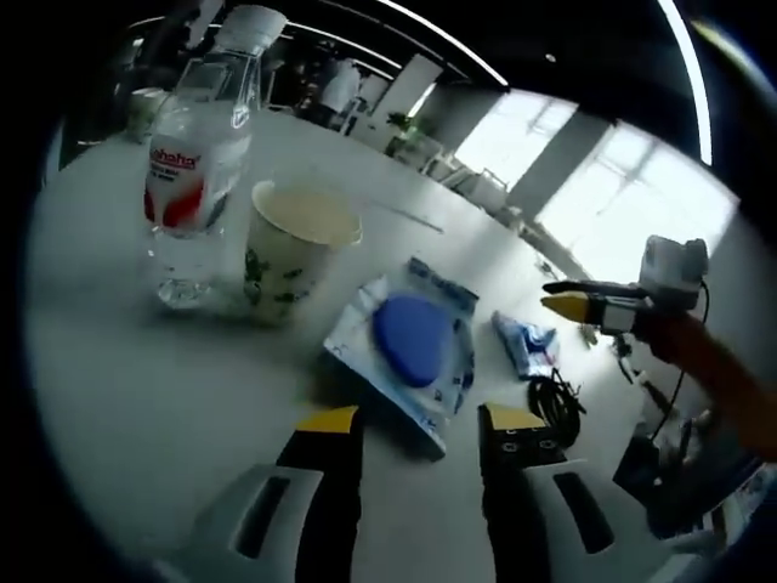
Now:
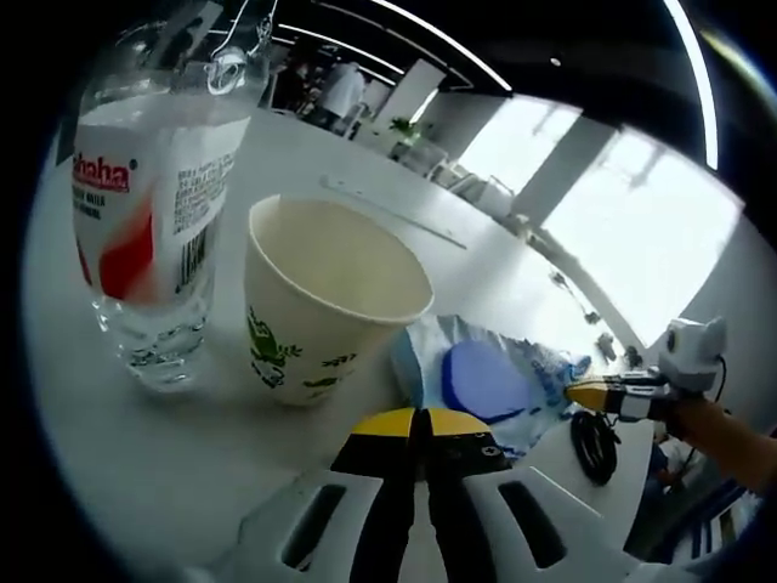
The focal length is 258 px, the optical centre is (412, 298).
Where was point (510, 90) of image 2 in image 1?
[507, 85]
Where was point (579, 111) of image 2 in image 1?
[575, 106]
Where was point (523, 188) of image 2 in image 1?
[518, 182]
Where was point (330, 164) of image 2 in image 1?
[320, 158]
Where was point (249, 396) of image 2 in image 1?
[237, 315]
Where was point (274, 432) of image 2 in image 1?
[253, 338]
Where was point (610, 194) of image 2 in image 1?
[603, 188]
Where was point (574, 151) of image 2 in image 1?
[569, 145]
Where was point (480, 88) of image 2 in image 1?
[477, 82]
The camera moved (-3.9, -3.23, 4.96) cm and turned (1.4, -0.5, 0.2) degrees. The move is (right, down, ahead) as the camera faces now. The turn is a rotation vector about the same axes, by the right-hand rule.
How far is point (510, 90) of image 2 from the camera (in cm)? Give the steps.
Same point in image 1: (507, 85)
Lens distortion: too large to triangulate
Estimated depth ≈ 301.5 cm
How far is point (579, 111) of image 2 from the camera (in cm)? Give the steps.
Same point in image 1: (575, 106)
Lens distortion: too large to triangulate
Estimated depth ≈ 218.3 cm
